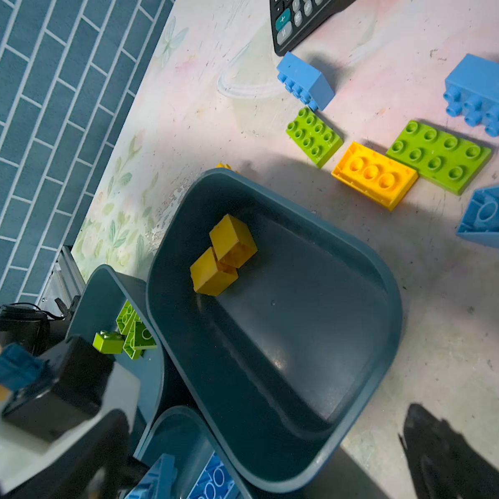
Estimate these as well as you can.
Given the black calculator and the small lime green lego seen at (308, 130), which one is closer to the end-effector's fingertips?
The small lime green lego

Across the image, toward the yellow plate-like lego seen at (366, 170), which way does the black calculator need to go? Left or right?
Right

In the photo, compared with the yellow plate-like lego seen at (366, 170), is the black calculator down or up?
Up

Would a 8 centimeters advance along the gripper axis move the fingertips beyond the level of the yellow plate-like lego seen at (366, 170)?
Nope

